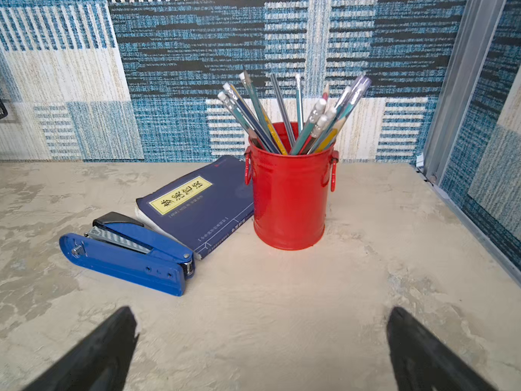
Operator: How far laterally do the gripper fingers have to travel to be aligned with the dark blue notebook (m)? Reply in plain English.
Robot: That's 0.080 m left.
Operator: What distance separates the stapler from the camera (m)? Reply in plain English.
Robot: Maybe 0.260 m.
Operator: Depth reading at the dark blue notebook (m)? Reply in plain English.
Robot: Depth: 0.354 m.
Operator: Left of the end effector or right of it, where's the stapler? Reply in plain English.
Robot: From what I can see, left.
